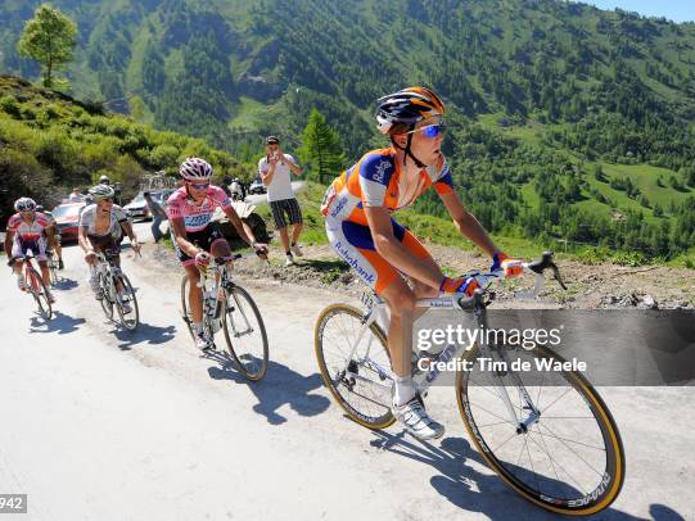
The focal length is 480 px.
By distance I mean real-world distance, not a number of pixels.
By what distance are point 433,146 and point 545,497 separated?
266cm

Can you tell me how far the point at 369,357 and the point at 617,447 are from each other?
222 centimetres

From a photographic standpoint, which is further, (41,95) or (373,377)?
(41,95)

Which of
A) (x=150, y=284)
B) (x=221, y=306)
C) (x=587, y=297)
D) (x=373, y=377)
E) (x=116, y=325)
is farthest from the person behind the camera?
(x=150, y=284)

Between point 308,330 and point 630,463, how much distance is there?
4530 millimetres

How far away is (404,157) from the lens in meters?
3.77

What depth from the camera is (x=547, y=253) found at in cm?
285

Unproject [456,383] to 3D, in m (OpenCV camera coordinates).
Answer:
(0.85, 0.96, 3.76)

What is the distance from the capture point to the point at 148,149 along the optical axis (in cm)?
5570

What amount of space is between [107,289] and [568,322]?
7632 mm

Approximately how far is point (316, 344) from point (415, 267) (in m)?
1.98

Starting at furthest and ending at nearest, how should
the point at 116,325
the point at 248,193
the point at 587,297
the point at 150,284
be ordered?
the point at 248,193 > the point at 150,284 > the point at 116,325 > the point at 587,297

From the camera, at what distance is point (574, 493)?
11.5 ft

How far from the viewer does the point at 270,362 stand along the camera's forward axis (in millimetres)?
6344

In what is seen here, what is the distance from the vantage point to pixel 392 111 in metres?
3.62

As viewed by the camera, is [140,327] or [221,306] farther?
[140,327]

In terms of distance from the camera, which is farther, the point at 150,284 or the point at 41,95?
the point at 41,95

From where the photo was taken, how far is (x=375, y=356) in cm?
468

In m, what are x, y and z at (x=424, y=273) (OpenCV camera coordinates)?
(0.55, 0.10, 3.43)

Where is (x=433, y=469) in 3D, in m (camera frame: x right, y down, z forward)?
(0.71, 1.74, 3.99)

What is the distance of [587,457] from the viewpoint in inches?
146

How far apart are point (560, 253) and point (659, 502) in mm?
7676

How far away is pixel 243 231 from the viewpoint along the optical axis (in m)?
6.22
